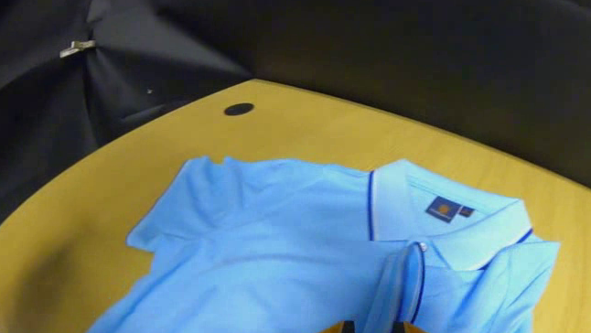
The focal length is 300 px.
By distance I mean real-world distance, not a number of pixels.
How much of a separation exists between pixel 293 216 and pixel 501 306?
0.20m

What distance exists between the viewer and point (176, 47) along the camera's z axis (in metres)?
0.64

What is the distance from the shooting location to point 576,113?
21.5 cm

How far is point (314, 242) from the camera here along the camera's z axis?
0.23 m

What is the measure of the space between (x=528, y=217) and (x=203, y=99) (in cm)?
62.7

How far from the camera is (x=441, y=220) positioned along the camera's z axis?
0.771 ft

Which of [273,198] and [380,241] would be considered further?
[273,198]

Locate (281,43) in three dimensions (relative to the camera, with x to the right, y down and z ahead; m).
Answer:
(-0.039, -0.252, 0.493)

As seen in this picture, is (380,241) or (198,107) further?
(198,107)

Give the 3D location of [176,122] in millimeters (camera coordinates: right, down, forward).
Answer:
(-231, -98, 522)

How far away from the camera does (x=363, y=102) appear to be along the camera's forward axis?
0.48 meters

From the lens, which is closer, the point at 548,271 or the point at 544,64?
the point at 548,271

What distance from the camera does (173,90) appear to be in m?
0.70

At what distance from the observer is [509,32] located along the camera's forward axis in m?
0.23

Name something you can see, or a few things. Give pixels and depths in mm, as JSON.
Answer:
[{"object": "light blue polo shirt", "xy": [265, 271], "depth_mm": 213}]

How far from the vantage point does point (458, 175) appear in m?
0.31

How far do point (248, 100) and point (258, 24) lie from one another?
0.17m

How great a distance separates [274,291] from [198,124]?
0.38 metres
